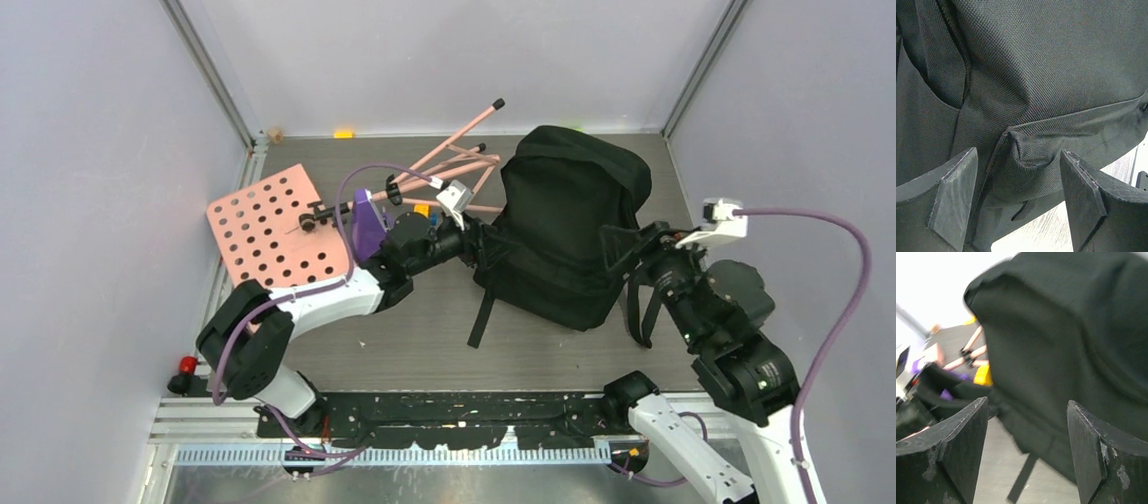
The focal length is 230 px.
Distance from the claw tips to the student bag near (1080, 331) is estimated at 0.071 metres.
